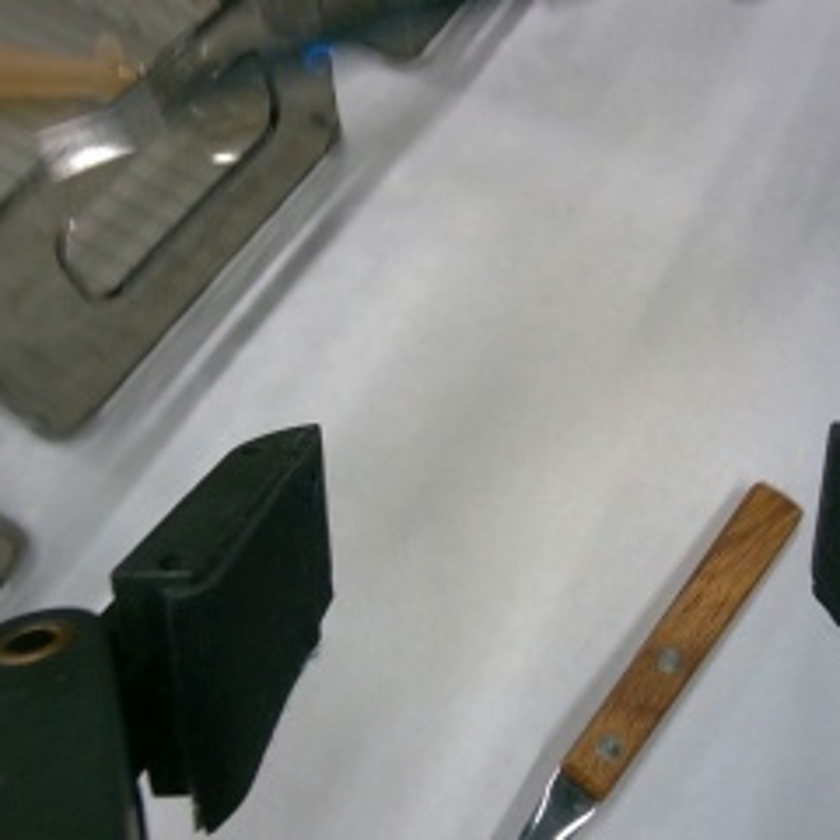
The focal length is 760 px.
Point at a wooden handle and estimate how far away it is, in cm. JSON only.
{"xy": [764, 519], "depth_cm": 21.4}
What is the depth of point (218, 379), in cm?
23.7
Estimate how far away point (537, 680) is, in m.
0.20
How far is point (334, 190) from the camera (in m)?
0.27
